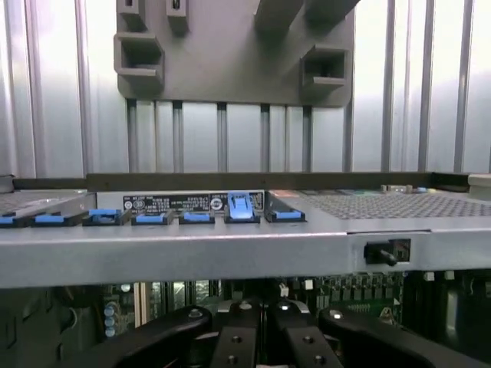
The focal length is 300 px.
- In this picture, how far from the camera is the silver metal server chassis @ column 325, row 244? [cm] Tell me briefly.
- About 11.7 cm.
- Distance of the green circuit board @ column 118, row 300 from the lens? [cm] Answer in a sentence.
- I'd estimate 25.9 cm.
